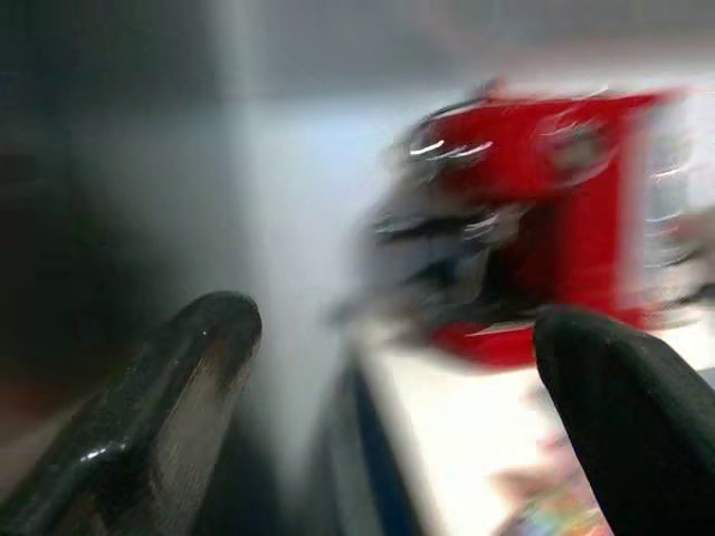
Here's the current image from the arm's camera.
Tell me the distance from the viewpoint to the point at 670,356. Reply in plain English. The point at 670,356 appears at a camera distance of 7.2 centimetres.
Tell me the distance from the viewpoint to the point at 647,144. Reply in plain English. The point at 647,144 appears at a camera distance of 47.2 centimetres.
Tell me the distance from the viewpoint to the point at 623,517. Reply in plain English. The point at 623,517 appears at a camera distance of 7.3 centimetres.
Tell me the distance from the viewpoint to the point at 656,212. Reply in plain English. The point at 656,212 appears at a camera distance of 49.5 centimetres.
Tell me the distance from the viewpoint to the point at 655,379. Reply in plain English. The point at 655,379 appears at a camera distance of 6.7 centimetres.
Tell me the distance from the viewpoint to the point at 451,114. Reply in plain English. The point at 451,114 appears at a camera distance of 50.4 centimetres.
